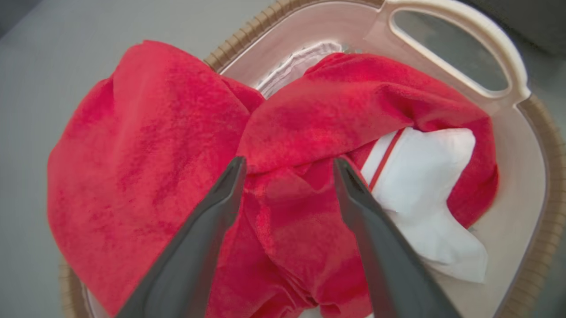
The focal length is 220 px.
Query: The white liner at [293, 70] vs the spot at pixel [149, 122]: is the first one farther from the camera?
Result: Yes
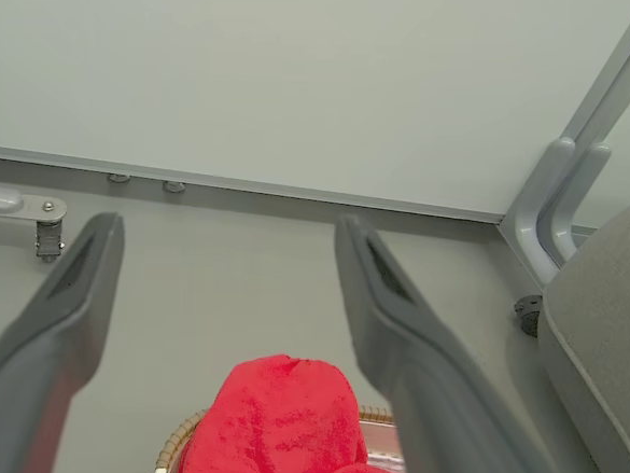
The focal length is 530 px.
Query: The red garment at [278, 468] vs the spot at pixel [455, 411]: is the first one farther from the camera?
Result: Yes
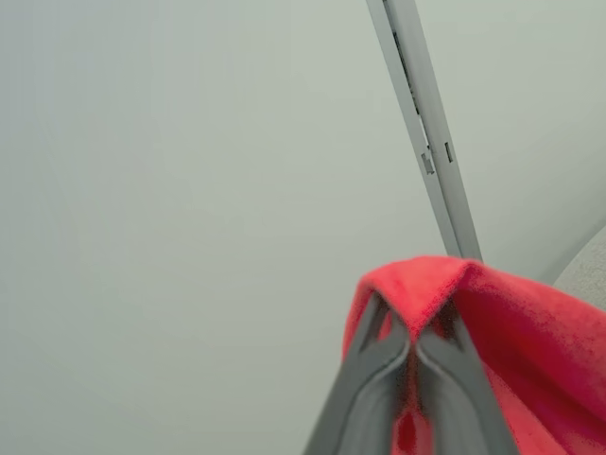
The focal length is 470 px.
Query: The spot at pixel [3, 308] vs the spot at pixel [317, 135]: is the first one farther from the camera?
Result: No
